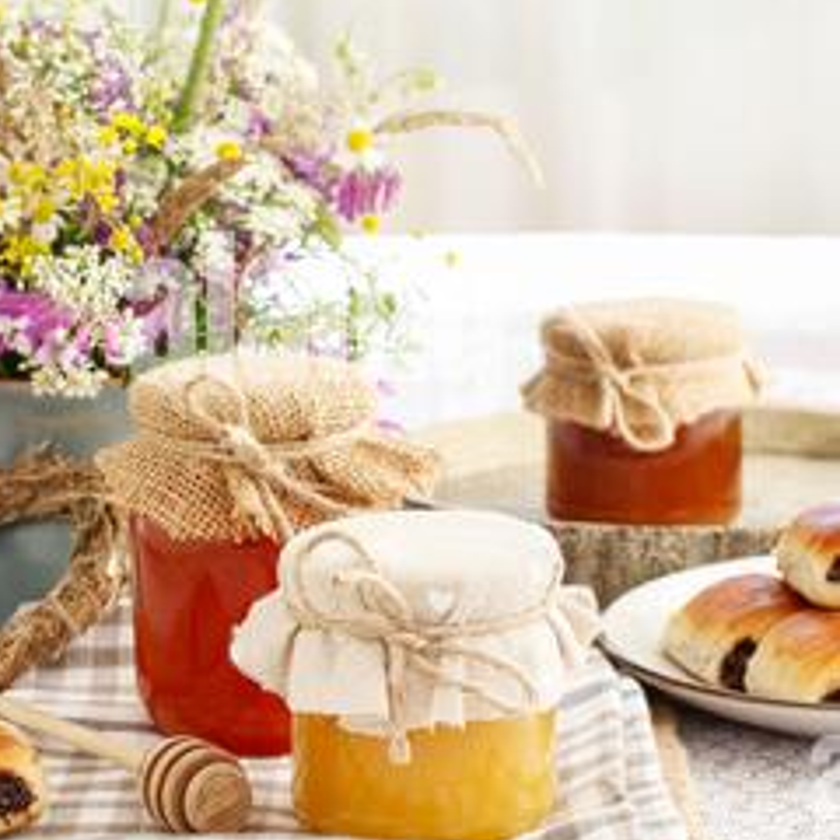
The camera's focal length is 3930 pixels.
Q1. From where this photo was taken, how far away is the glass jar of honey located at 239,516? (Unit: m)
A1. It's roughly 1.29 metres from the lens.

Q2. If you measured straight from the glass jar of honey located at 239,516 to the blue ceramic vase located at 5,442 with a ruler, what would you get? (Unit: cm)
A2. It's about 19 centimetres.

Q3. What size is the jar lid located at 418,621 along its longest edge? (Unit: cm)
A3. Probably 11 centimetres.

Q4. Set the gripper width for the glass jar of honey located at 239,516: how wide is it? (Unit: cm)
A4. About 11 centimetres across.

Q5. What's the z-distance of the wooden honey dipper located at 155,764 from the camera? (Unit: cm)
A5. Close to 124 centimetres.

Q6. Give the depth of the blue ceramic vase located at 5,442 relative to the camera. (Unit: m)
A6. Somewhere near 1.46 metres.

